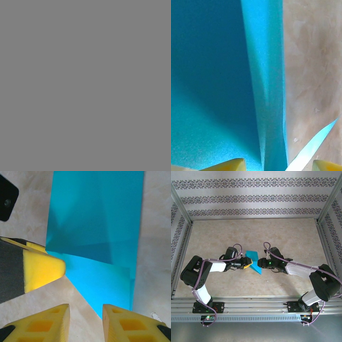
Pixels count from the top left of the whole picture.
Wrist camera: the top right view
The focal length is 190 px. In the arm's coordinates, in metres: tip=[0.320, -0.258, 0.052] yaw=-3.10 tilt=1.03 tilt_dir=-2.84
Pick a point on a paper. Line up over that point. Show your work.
Paper: at (266, 103)
Going straight down, the gripper lands at: (231, 150)
Gap right in the image: about 0.036 m
Gap up in the image: about 0.022 m
Image right, in the arm's axes = (cos(yaw), sin(yaw)) = (cos(-3.10), sin(-3.10)) = (-0.999, -0.042)
Image up, in the arm's axes = (-sin(yaw), cos(yaw)) = (0.042, -0.999)
Move = gap right * image right + gap up * image up = 0.036 * (-0.999, -0.042) + 0.022 * (0.042, -0.999) = (-0.035, -0.023) m
Goal = tip + move = (0.320, -0.258) + (-0.035, -0.023) = (0.285, -0.281) m
Distance to move = sqrt((-0.035)^2 + (-0.023)^2) = 0.042 m
Lined up before the move (within 0.02 m)? 0.042 >= 0.02, so no
